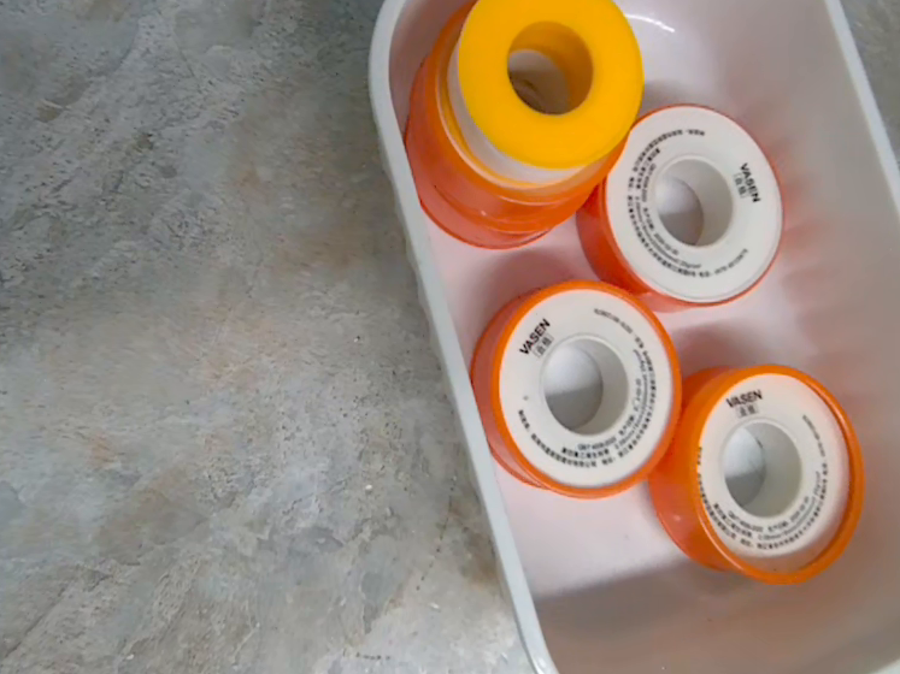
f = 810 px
Input: how wide the orange plastic spool at pixel <762, 424> is? Report lengths in centimeters. Return JSON.
Output: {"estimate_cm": 7.2}
Input: From this vantage point, how far off is the white storage box at pixel <641, 628>? Report lengths in centimeters. Return JSON.
Output: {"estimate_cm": 28.5}
Input: The orange plastic spool at pixel <762, 424> is how far from the camera? Report lengths in centimeters. Return JSON.
Output: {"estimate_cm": 29.1}
